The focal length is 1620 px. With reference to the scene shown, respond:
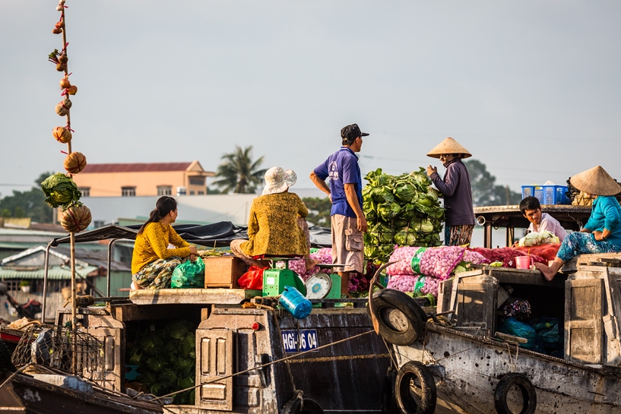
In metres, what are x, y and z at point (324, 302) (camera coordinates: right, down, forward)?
(0.13, 0.89, 15.00)

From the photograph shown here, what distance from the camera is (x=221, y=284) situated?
14.3 metres

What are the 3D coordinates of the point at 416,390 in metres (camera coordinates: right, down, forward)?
(0.84, 1.45, 12.78)

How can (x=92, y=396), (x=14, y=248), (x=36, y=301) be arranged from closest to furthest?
(x=92, y=396) → (x=36, y=301) → (x=14, y=248)

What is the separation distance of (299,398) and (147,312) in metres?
2.74

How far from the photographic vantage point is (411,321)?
41.7 feet

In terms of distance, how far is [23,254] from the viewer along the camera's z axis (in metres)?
55.6

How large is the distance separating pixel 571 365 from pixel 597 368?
0.25m

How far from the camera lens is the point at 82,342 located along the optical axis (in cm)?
1480

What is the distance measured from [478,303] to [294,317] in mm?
1666

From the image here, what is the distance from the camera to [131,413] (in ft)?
40.8

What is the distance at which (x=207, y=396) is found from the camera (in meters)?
13.8

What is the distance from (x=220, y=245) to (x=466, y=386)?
12997 mm

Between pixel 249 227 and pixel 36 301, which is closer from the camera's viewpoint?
pixel 249 227

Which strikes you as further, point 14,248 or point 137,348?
point 14,248

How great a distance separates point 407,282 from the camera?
54.5 feet

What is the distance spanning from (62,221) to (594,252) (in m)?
4.84

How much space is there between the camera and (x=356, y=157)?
16.8 meters

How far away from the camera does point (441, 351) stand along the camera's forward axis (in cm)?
1288

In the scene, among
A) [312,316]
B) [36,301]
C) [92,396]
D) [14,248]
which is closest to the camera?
[92,396]

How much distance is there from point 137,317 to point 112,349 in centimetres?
50

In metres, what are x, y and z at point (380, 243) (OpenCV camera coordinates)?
(0.79, 0.41, 18.34)

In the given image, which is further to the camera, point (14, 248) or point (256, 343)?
point (14, 248)
